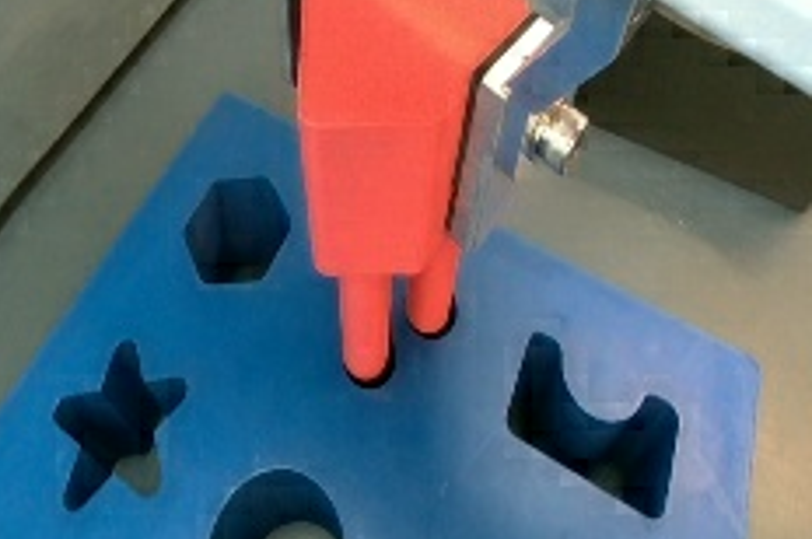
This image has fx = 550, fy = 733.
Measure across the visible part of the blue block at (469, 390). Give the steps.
Physical span ≈ 25.6 cm
Edges: (15, 390), (754, 390)
Apparent span = 754 - 15 = 739 px
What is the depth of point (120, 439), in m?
0.219
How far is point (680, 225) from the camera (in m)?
0.273
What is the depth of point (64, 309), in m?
0.269
